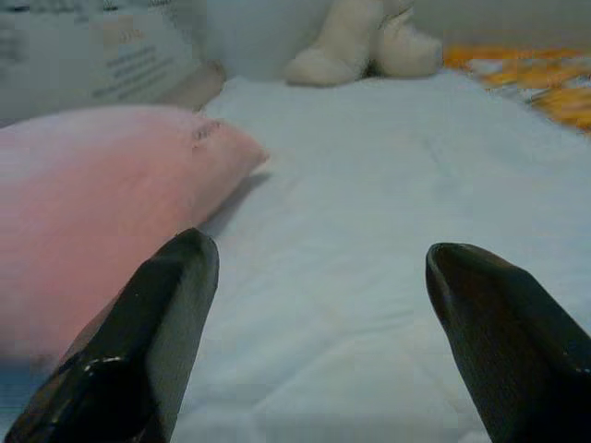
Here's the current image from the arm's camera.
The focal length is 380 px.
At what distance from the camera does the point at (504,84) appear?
36.7 inches
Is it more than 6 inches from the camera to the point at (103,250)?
yes
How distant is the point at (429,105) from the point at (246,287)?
27.1 inches
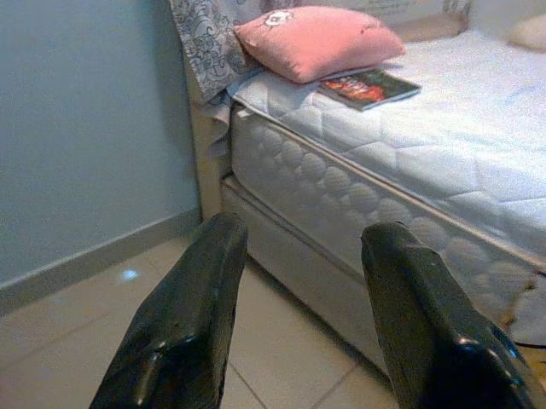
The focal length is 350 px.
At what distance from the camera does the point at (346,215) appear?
28.0 inches
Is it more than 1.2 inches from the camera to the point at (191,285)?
yes
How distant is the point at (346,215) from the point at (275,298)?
17.3 inches
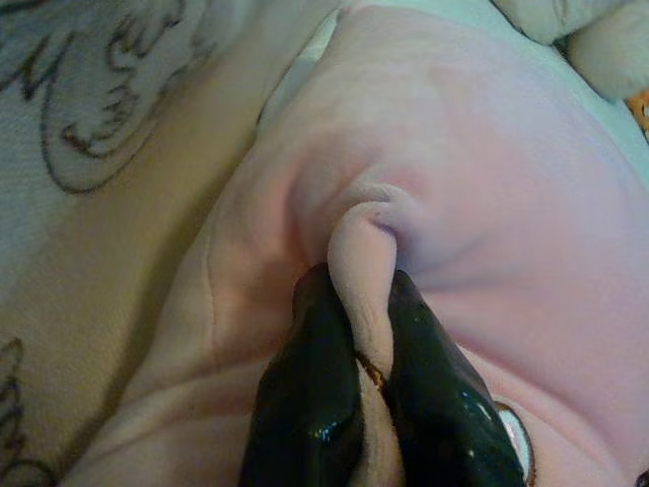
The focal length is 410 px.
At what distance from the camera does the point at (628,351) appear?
4.6 inches
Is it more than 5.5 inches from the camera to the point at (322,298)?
no
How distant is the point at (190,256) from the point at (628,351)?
4.9 inches
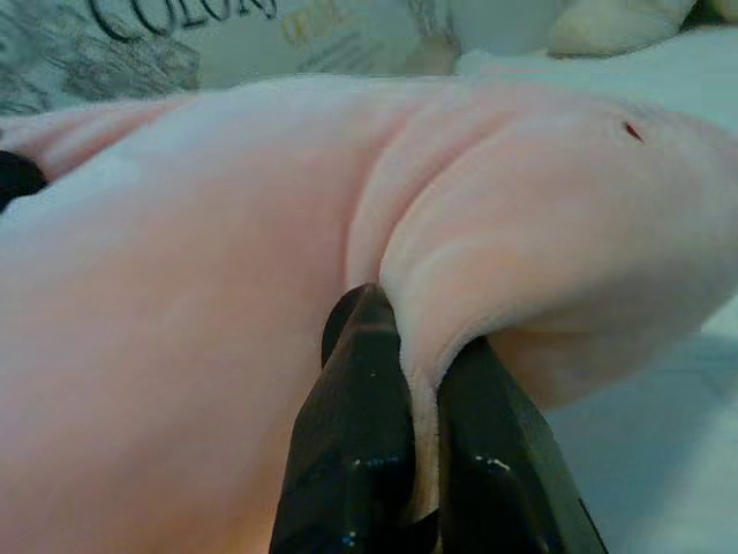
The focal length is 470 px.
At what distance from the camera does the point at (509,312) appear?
2.7 inches
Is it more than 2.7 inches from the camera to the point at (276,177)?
yes
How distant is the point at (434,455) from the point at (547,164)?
2.3 inches
